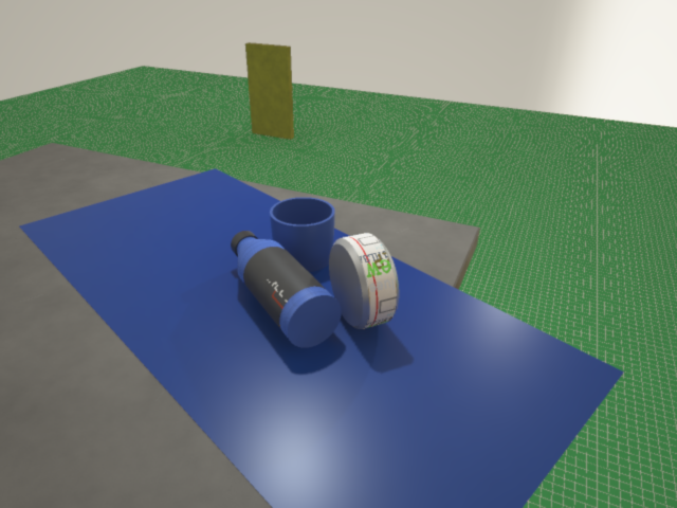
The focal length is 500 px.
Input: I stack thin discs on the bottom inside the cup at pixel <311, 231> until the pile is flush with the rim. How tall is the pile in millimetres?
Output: 54
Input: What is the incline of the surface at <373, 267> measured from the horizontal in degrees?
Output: 40
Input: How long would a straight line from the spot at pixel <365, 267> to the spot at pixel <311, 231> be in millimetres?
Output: 119
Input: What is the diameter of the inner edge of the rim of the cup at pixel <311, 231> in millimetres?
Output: 66
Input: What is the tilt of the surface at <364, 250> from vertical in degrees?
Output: 74
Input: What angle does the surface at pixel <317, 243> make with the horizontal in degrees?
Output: 87
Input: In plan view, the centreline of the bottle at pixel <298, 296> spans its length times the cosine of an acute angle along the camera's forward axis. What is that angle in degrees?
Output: 32
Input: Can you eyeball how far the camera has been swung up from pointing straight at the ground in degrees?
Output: 59
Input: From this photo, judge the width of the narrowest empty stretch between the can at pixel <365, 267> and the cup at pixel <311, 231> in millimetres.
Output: 48
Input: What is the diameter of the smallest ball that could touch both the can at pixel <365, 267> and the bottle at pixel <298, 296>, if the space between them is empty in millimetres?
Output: 11
